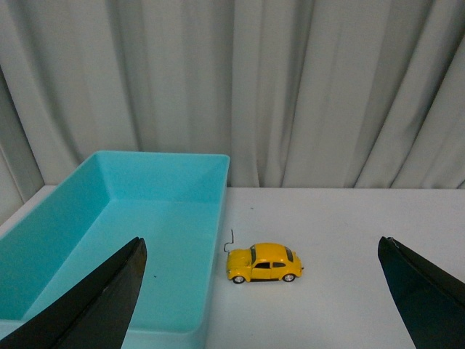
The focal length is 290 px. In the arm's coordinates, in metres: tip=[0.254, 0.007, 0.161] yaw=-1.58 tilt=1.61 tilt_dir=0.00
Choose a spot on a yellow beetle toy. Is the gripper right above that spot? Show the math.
Yellow beetle toy: at (262, 262)
Where the gripper would land: below the picture
Offset right in the picture ≈ 0.036 m
Offset up in the picture ≈ 0.210 m
Picture right, in the arm's axes = (cos(yaw), sin(yaw)) = (cos(-1.58), sin(-1.58)) = (-0.009, -1.000)
Picture up, in the arm's axes = (-sin(yaw), cos(yaw)) = (1.000, -0.009)
Move = offset right × picture right + offset up × picture up = 0.036 × (-0.009, -1.000) + 0.210 × (1.000, -0.009) = (0.210, -0.038) m
Goal = tip + move = (0.254, 0.007) + (0.210, -0.038) = (0.464, -0.031) m
Length of the move = √(0.210² + (-0.038)²) = 0.213 m
Lined up (within 0.02 m)? 0.213 ≥ 0.02, so no
